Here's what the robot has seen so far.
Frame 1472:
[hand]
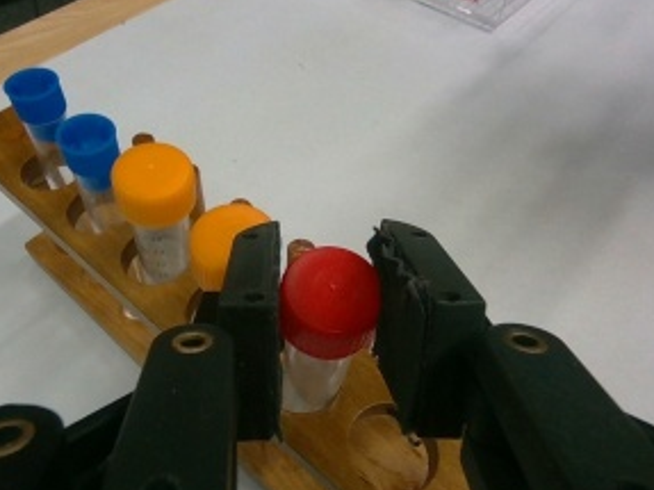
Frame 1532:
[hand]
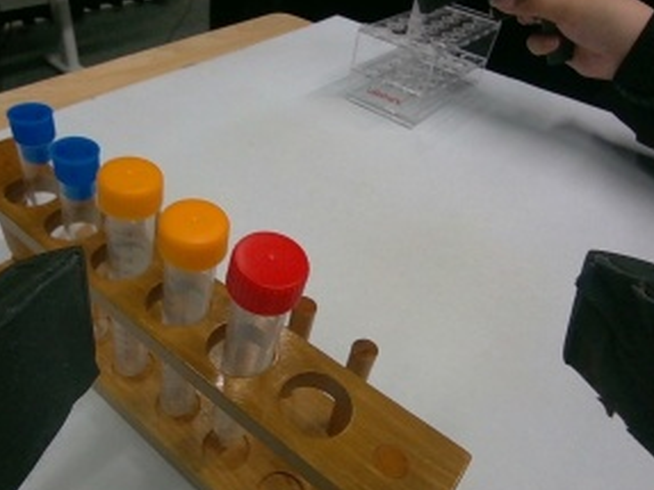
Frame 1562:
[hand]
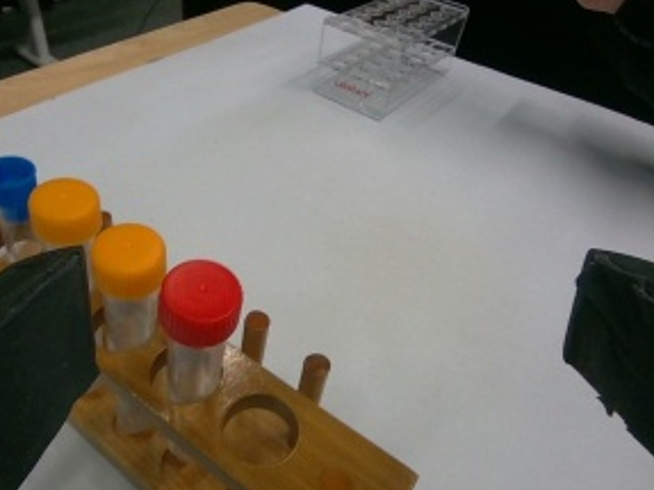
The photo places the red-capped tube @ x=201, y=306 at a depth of 4.7 inches.
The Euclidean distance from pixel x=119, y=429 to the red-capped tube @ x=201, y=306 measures 4.8 inches.
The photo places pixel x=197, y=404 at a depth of 5.8 inches.
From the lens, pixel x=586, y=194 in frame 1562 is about 17.2 inches away.
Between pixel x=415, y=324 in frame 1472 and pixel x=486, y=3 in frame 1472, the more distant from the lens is pixel x=486, y=3 in frame 1472.
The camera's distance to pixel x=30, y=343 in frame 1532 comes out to 2.6 inches.
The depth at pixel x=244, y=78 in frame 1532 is 20.1 inches.
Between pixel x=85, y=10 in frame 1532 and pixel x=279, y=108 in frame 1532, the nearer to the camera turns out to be pixel x=279, y=108 in frame 1532.
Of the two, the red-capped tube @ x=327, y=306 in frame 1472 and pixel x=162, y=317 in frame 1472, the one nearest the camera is the red-capped tube @ x=327, y=306 in frame 1472.
